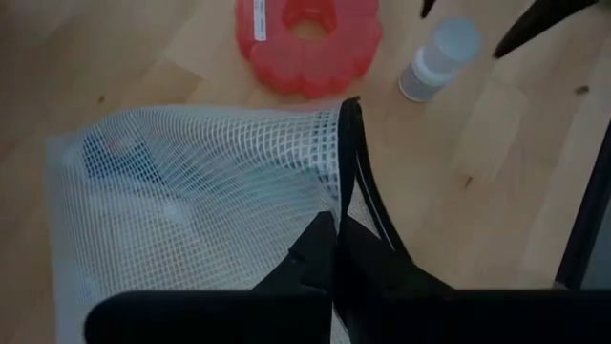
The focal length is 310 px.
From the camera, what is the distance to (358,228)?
0.303ft

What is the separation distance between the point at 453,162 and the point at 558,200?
9.7 centimetres

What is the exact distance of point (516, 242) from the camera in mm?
250

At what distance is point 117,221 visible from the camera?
0.21 m

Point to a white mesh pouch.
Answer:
[201,182]

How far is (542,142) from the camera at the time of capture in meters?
0.27

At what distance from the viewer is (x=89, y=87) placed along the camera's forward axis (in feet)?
0.81

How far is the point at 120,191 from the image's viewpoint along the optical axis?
0.699 ft

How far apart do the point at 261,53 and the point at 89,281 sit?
0.20m

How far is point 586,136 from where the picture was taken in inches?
11.04

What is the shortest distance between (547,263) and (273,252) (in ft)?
0.73

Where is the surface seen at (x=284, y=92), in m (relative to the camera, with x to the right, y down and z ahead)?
(-0.020, -0.068, 0.257)

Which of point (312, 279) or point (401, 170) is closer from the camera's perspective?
point (312, 279)

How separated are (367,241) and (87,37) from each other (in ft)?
0.97

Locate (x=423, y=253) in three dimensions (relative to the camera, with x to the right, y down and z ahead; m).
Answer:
(0.090, 0.061, 0.240)

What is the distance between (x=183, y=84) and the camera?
25.4 centimetres

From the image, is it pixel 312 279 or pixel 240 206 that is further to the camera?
pixel 240 206
